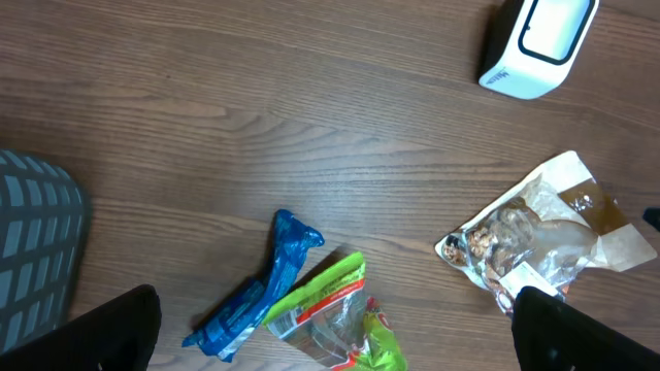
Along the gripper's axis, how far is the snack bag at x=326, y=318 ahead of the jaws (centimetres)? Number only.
17.9
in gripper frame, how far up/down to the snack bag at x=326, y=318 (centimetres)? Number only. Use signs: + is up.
-20.2
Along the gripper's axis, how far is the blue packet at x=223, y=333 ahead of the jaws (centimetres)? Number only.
16.9
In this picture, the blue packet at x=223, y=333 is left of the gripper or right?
left
